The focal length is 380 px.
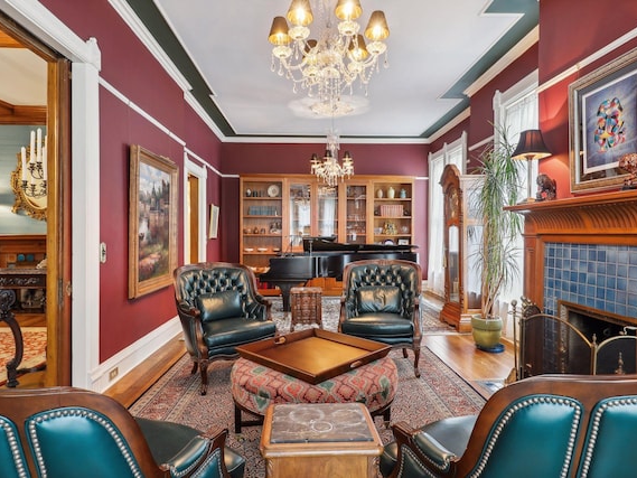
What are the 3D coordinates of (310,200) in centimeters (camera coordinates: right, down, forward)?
(-16, -77, 765)

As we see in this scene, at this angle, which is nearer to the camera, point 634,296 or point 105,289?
point 634,296

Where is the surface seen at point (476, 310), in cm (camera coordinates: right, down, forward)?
(202, 92, 484)

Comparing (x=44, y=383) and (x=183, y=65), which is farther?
(x=183, y=65)

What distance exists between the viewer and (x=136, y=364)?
354 cm

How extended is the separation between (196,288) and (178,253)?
5.21 ft

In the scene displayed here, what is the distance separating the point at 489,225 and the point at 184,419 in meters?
3.36

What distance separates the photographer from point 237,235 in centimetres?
780

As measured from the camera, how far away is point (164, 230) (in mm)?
4160

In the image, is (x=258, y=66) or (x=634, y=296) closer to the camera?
(x=634, y=296)

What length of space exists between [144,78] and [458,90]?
4.01 m

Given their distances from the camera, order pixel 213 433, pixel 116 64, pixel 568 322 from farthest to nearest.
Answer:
pixel 116 64 → pixel 568 322 → pixel 213 433

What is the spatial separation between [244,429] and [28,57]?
181 inches

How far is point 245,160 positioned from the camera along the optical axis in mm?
7863

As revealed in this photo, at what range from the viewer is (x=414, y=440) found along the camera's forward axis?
4.29ft

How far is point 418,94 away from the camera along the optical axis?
5412mm

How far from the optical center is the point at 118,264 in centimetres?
326

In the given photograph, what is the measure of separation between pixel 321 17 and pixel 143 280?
9.93 feet

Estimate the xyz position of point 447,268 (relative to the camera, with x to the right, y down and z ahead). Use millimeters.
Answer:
(1797, 407, 5273)

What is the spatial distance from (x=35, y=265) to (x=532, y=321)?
6.45 metres

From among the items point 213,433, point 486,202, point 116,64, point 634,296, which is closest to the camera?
point 213,433

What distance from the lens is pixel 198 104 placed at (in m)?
5.79

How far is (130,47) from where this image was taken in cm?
343
